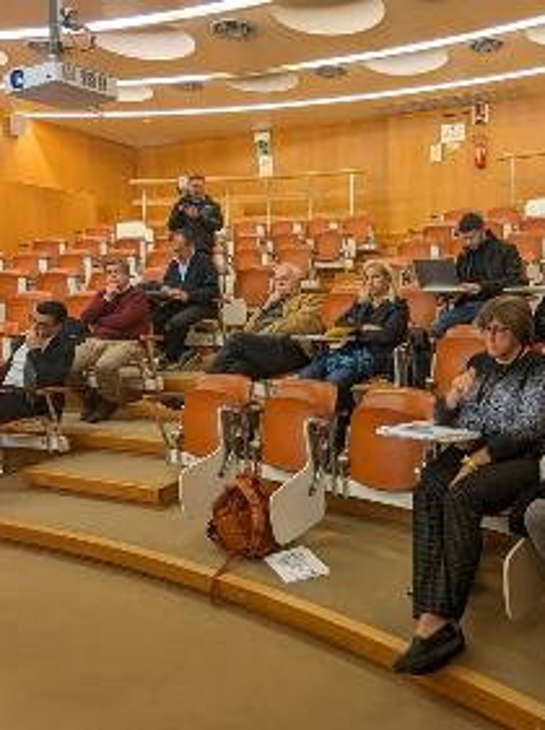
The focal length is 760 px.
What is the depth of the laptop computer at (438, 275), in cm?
359.6
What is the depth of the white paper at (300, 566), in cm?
266.2
